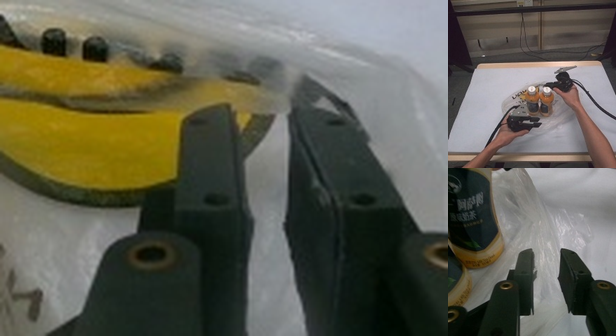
* **the spot at pixel <441, 138> to the spot at pixel <149, 311> straight line (inches):** 5.6
* **direct distance the spot at pixel <378, 4>–the spot at pixel <189, 306> (inches):** 7.1
* **estimated depth of the spot at pixel <415, 271> (inches):** 2.7
* **viewer distance to the spot at pixel <421, 44> (inches):** 8.1
* **the spot at pixel <378, 4> depth value (inches):** 8.5
* **farther of the spot at pixel <441, 138> and the spot at pixel <318, 180>:** spot at pixel <441, 138>
